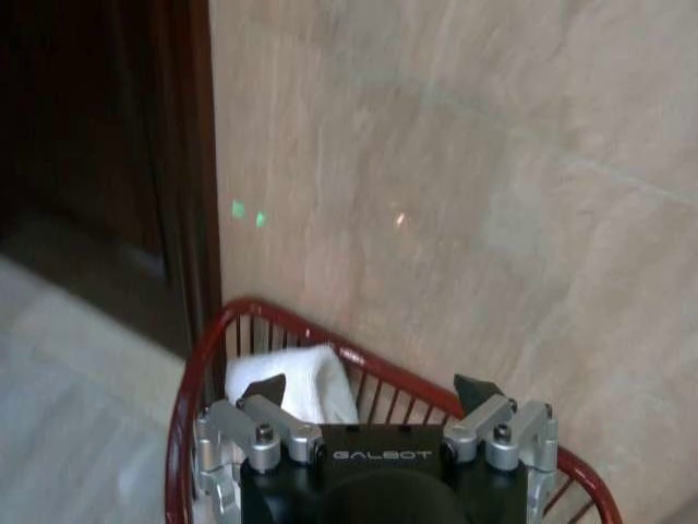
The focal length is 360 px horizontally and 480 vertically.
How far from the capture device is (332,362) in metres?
0.382

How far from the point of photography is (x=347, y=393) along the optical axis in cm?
39.9
